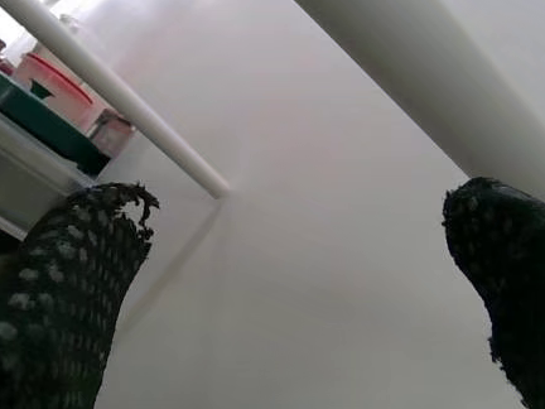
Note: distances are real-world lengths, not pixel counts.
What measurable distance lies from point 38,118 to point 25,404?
3.019ft

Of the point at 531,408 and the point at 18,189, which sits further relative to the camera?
the point at 18,189

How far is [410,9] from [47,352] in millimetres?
131

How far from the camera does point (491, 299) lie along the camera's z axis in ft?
0.294

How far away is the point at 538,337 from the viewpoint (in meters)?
0.077

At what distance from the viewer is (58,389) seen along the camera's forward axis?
0.211ft

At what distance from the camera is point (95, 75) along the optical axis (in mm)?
553

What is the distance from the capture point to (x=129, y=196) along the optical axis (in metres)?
0.094

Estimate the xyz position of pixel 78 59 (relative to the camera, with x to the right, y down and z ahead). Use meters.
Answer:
(-0.207, -0.155, 0.534)

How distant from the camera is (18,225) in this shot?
90.0cm

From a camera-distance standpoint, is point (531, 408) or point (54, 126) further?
point (54, 126)

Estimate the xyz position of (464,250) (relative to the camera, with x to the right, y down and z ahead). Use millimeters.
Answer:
(35, 8, 96)

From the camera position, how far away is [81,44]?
534 millimetres

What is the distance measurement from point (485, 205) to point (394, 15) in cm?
8.0

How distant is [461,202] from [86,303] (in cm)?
6.6

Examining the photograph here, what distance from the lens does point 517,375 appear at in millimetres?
84

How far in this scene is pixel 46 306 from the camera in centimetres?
6.5

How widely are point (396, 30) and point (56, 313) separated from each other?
0.406 ft

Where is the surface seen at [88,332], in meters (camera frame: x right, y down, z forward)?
(-0.025, 0.018, 0.072)

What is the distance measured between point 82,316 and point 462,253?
6.7 centimetres
